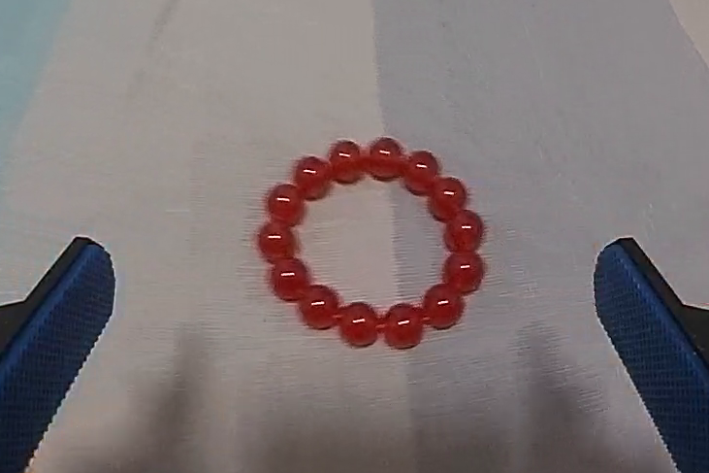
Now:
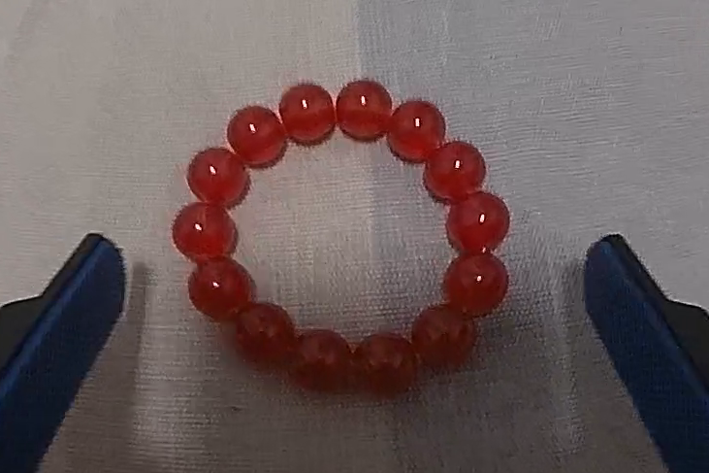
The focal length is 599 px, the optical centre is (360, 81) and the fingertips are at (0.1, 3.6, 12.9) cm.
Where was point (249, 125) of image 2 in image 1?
[306, 170]
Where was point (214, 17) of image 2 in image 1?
[276, 96]
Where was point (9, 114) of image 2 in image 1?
[121, 165]
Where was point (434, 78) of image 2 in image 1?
[437, 135]
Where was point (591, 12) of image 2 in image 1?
[553, 84]
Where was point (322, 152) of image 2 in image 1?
[356, 188]
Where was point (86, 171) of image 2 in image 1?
[186, 206]
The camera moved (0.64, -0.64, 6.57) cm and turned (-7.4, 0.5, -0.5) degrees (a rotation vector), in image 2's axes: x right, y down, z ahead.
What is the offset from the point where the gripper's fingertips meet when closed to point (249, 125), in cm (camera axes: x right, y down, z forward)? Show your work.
Match in image 1: (306, 170)
Lens distortion: small
Corrected for the turn = (306, 170) rotated by (7.4, -0.5, 0.5) degrees = (301, 92)
Parallax in x = 301 − 249 = 52 px
Pixels from centre = 301 − 360 = -59 px
Depth = (focal length × move right − pixels from centre × move ahead) / parallax = (599 × 0.64 − (-59) × 6.57) / 52 = (383.36 − (-387.63)) / 52 = 770.99 / 52 = 14.8 cm
Right of the camera = (x − centre x) × depth / focal length = (249 − 360) × 14.8 / 599 = -2.7 cm
Down from the camera = (y − centre y) × depth / focal length = (125 − 81) × 14.8 / 599 = 1.1 cm
From the fingertips = (right, down, depth) − fingertips = (-2.7, 1.1, 14.8) − (0.1, 3.6, 12.9) = (-2.8, -2.5, 1.9) cm
Between the fingers? no
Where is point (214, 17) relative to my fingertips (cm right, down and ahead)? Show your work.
Match in image 1: (276, 96)
Lens distortion: small
Corrected for the turn = (276, 96) rotated by (7.4, -0.5, 0.5) degrees = (270, 18)
Parallax in x = 270 − 214 = 56 px
Pixels from centre = 270 − 360 = -90 px
Depth = (focal length × move right − pixels from centre × move ahead) / parallax = (599 × 0.64 − (-90) × 6.57) / 56 = (383.36 − (-591.3)) / 56 = 974.66 / 56 = 17.4 cm
Right of the camera = (x − centre x) × depth / focal length = (214 − 360) × 17.4 / 599 = -4.2 cm
Down from the camera = (y − centre y) × depth / focal length = (17 − 81) × 17.4 / 599 = -1.9 cm
From the fingertips = (right, down, depth) − fingertips = (-4.2, -1.9, 17.4) − (0.1, 3.6, 12.9) = (-4.3, -5.5, 4.5) cm
Between the fingers? no
